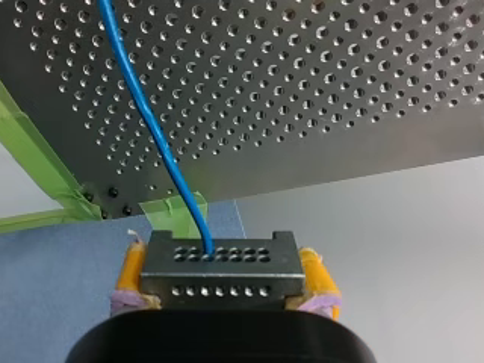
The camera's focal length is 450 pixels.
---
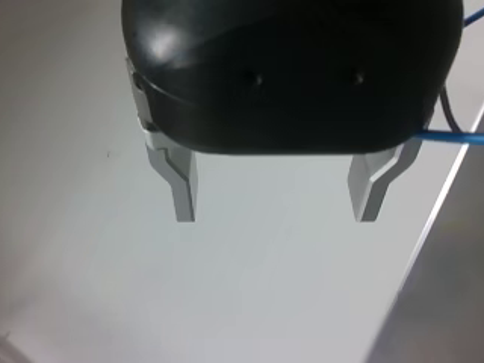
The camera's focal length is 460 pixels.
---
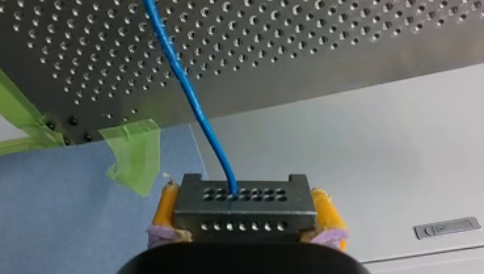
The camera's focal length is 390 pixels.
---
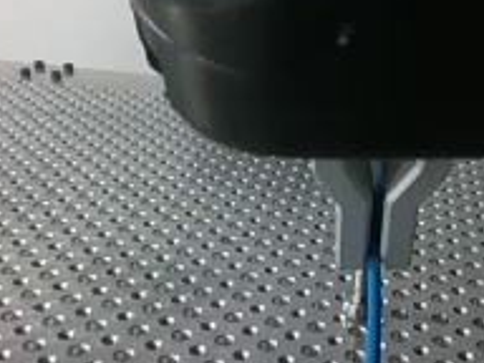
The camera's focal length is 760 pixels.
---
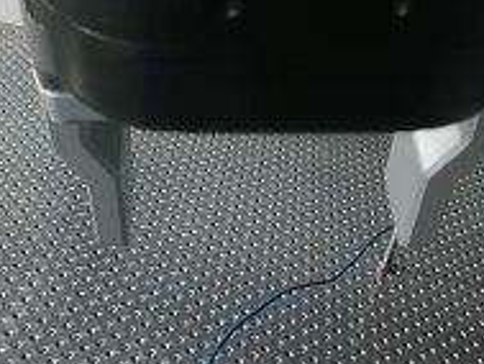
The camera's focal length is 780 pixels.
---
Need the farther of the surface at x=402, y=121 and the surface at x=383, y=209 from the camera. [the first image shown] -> The surface at x=383, y=209
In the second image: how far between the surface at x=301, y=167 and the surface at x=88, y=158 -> 23.4 inches
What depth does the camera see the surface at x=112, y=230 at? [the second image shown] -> 43.9 inches
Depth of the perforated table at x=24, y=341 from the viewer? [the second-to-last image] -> 13.7 inches
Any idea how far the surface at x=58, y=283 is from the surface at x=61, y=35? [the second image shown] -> 33.3 inches
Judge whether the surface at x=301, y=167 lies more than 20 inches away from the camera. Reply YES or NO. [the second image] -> YES
